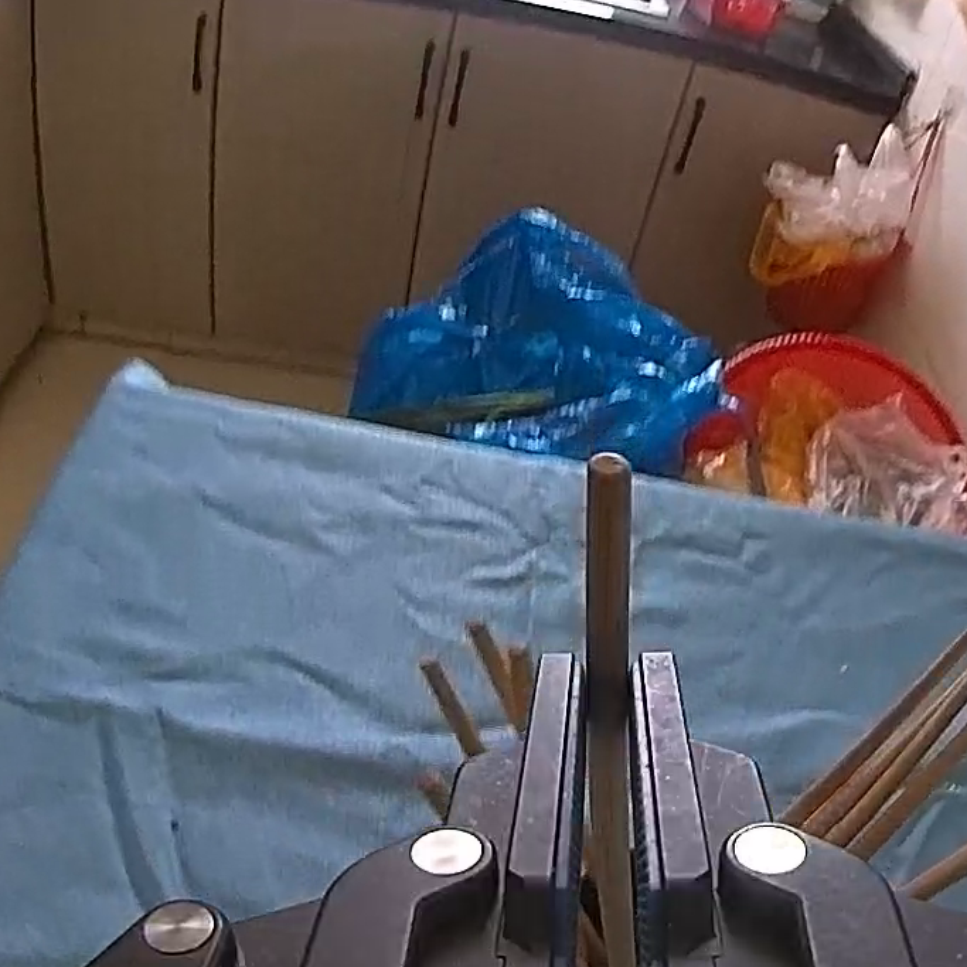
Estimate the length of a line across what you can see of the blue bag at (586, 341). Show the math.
Physical size ~ 29.1 cm
Edge pixels: (413, 307), (719, 368)
Apparent size = sqrt((719 - 413)**2 + (368 - 307)**2) = 312 px
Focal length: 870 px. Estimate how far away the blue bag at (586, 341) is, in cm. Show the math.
Depth = focal length * physical size / apparent size = 870 * 29.1 / 312 = 81.1 cm
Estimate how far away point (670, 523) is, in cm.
54.3
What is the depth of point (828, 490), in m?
0.892
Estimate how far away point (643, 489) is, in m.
0.557
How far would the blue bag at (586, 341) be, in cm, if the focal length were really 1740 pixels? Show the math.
Depth = focal length * physical size / apparent size = 1740 * 29.1 / 312 = 162.3 cm
